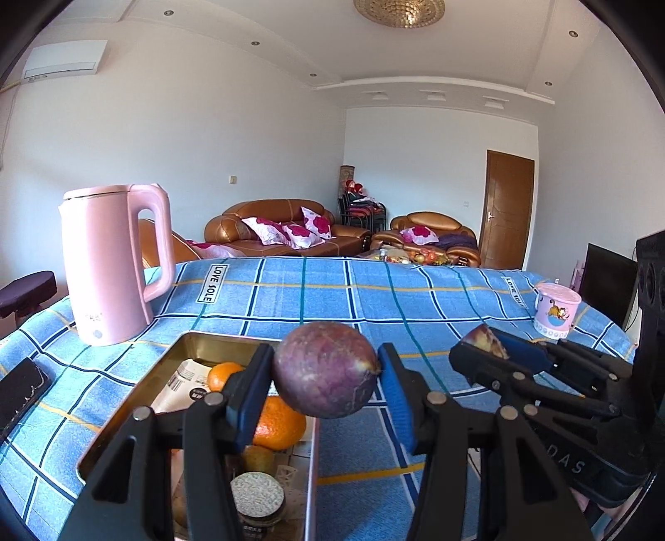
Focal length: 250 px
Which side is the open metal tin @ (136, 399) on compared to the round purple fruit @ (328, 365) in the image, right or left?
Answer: left
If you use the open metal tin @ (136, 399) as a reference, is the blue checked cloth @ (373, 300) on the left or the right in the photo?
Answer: right
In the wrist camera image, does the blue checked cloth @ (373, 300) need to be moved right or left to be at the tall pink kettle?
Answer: left
